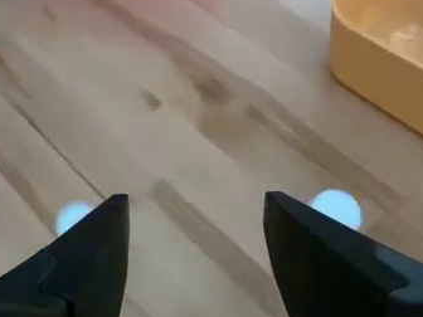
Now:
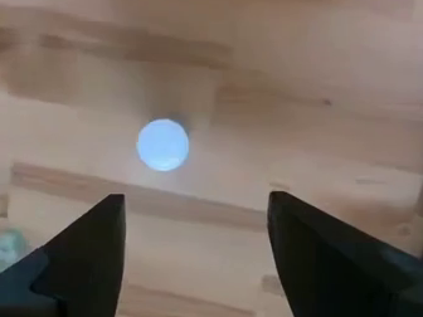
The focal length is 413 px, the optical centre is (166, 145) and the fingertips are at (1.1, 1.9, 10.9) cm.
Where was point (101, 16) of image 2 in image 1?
[305, 119]
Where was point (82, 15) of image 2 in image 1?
[292, 112]
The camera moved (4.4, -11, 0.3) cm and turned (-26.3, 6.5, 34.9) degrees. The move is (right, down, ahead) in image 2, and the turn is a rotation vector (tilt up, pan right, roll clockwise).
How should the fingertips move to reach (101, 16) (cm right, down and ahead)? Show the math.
Same point in image 1: (305, 119)
Lens distortion: small
With the camera's turn undone = (305, 119) rotated by (26.3, -6.5, -34.9) degrees = (169, -155)
Disparity in y = -155 - 16 = -171 px
Pixels from centre = -155 - 145 = -300 px
Depth = (focal length * move down - pixels from centre * move ahead) / disparity = (413 * (-11) - (-300) * 0.3) / (-171) = (-4543 - (-90)) / (-171) = -4453 / (-171) = 26.0 cm
Right of the camera = (x - centre x) * depth / focal length = (101 - 166) * 26.0 / 413 = -4.1 cm
Down from the camera = (y - centre y) * depth / focal length = (16 - 145) * 26.0 / 413 = -8.1 cm
From the fingertips = (right, down, depth) - fingertips = (-4.1, -8.1, 26.0) - (1.1, 1.9, 10.9) = (-5.2, -10.0, 15.1) cm
Between the fingers? no
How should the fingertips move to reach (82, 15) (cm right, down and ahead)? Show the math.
Same point in image 1: (292, 112)
Lens distortion: small
With the camera's turn undone = (292, 112) rotated by (26.3, -6.5, -34.9) degrees = (152, -154)
Disparity in y = -154 - 15 = -169 px
Pixels from centre = -154 - 145 = -299 px
Depth = (focal length * move down - pixels from centre * move ahead) / disparity = (413 * (-11) - (-299) * 0.3) / (-169) = (-4543 - (-89.7)) / (-169) = -4453.3 / (-169) = 26.4 cm
Right of the camera = (x - centre x) * depth / focal length = (82 - 166) * 26.4 / 413 = -5.4 cm
Down from the camera = (y - centre y) * depth / focal length = (15 - 145) * 26.4 / 413 = -8.3 cm
From the fingertips = (right, down, depth) - fingertips = (-5.4, -8.3, 26.4) - (1.1, 1.9, 10.9) = (-6.5, -10.2, 15.5) cm
Between the fingers? no
